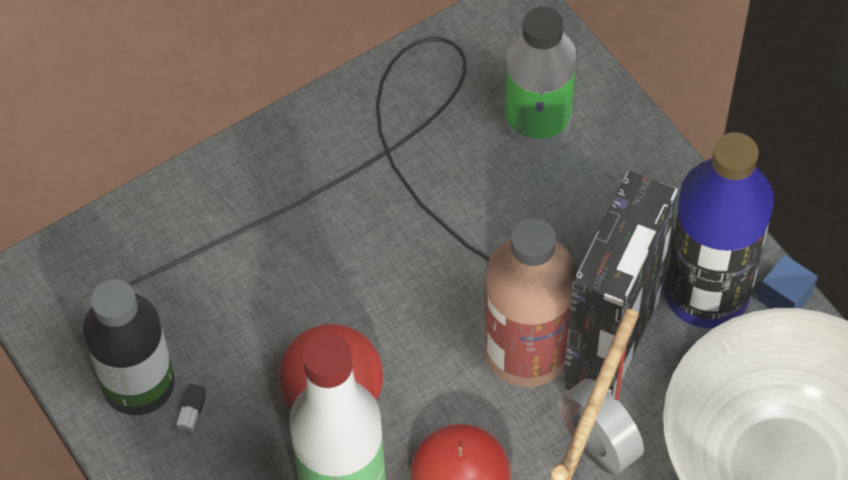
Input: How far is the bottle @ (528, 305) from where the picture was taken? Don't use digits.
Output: one hundred forty-three centimetres
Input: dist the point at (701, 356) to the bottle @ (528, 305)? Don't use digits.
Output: fourteen centimetres
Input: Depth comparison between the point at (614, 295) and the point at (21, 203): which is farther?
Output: the point at (21, 203)
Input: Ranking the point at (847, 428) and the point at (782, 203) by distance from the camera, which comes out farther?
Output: the point at (782, 203)
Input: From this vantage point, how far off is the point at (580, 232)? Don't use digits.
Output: one hundred sixty centimetres
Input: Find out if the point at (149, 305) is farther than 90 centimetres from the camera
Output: yes
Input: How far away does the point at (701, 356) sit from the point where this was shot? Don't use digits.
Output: one hundred forty-eight centimetres
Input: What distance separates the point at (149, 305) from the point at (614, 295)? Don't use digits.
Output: thirty-three centimetres
